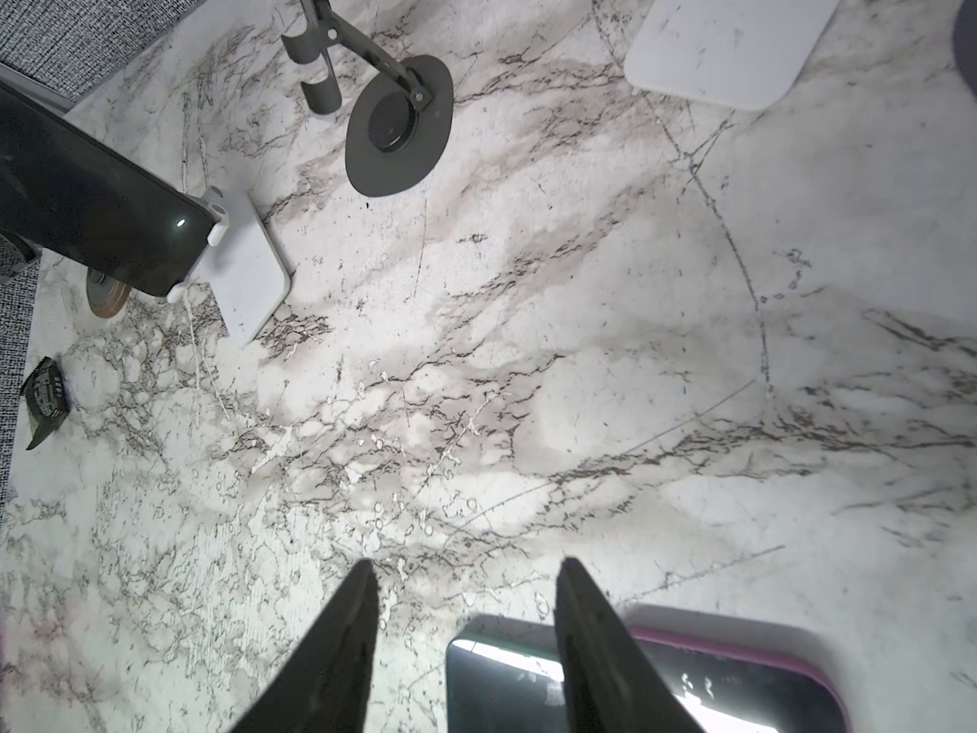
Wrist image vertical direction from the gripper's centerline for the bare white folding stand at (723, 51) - Up
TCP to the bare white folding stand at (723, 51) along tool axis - 5 inches
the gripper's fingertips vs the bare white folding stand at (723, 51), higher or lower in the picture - Lower
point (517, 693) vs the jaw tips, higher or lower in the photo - Lower
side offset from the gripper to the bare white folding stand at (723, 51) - 4 inches right
